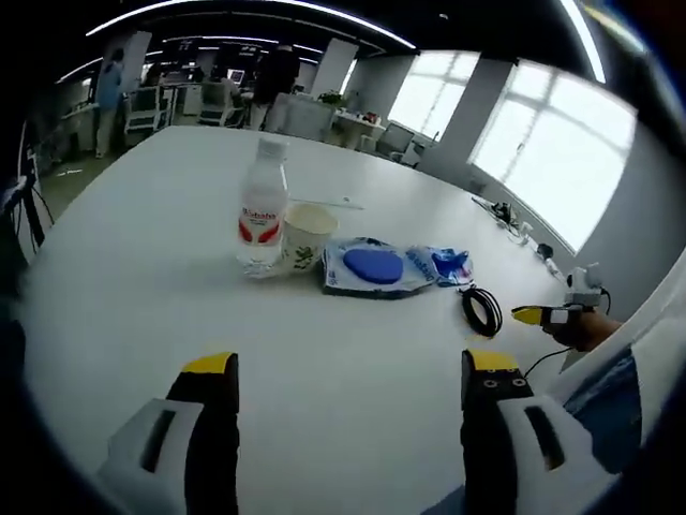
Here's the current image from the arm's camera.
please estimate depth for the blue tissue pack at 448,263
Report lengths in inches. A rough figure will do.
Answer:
Approximately 18 inches.
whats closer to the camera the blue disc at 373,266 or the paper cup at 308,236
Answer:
The paper cup, it seems.
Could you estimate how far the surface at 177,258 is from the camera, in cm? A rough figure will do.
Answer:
About 25 centimeters from the camera.
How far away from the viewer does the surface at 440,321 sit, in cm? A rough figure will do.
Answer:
Estimated at 33 centimeters.
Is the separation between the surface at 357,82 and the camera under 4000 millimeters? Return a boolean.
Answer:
false
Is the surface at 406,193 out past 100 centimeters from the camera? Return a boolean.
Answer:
false
